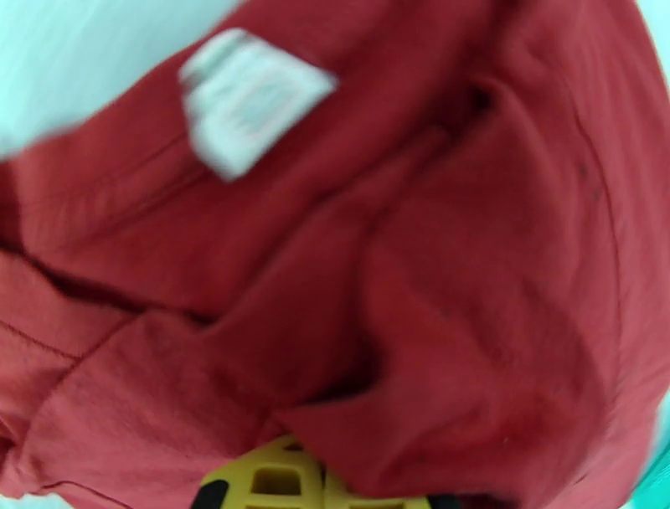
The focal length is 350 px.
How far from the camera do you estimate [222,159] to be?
0.07 m

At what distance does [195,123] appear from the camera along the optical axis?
0.210ft

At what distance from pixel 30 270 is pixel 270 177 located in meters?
0.07

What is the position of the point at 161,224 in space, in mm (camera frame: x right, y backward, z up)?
(-36, -71, 8)

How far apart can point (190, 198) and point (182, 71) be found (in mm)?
28

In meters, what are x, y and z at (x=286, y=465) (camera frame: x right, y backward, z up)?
(-0.009, -0.067, -0.044)

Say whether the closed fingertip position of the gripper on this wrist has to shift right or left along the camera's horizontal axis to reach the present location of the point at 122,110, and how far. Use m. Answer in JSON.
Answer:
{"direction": "left", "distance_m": 0.046}

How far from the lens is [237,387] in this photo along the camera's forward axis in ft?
0.27

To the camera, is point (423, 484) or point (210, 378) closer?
point (423, 484)

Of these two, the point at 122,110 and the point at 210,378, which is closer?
the point at 122,110

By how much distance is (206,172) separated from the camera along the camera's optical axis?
70 mm

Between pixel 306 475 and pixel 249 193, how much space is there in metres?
0.06

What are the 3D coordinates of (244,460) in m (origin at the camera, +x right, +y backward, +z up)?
(-0.018, -0.067, -0.044)

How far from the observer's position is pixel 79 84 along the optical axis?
55mm

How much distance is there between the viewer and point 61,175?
62mm

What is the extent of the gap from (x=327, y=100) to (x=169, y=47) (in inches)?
1.44

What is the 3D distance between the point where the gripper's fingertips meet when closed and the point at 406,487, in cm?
3.7

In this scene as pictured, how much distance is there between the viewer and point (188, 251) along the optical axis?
0.07m

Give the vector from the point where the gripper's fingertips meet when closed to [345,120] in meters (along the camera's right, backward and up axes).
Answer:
(0.002, 0.022, 0.078)

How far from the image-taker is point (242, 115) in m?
0.07

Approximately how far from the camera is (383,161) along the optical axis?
0.07 m

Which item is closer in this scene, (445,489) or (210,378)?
(445,489)

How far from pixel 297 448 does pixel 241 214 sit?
0.178ft

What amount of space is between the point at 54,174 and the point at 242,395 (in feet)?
0.24
